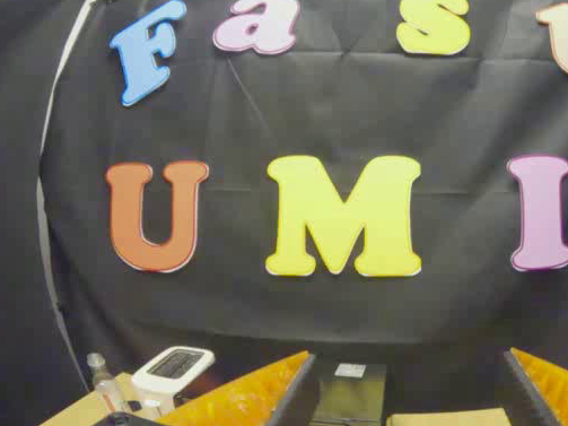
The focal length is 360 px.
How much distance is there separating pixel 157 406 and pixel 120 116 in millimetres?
849

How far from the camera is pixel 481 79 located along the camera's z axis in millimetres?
722

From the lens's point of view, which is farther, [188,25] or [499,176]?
[188,25]

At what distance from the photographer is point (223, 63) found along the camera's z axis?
2.959 ft

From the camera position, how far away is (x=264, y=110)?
86.9 centimetres

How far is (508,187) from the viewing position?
2.255 ft

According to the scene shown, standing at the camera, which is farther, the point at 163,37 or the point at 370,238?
the point at 163,37

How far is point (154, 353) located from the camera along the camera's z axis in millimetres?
869

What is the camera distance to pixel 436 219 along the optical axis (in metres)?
0.746

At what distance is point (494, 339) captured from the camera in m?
0.675

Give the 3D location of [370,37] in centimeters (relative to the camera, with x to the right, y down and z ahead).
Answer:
(18.1, -50.5, 79.8)

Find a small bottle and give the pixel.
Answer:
[104, 382]

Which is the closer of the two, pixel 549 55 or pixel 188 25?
pixel 549 55

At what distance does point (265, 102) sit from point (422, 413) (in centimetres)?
94.6

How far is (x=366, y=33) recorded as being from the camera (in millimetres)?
801

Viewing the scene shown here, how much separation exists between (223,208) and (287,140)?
9.36 inches

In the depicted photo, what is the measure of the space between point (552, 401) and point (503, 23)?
100.9 cm

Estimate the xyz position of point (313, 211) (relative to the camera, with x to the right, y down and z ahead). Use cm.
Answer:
(6.7, -0.3, 83.0)
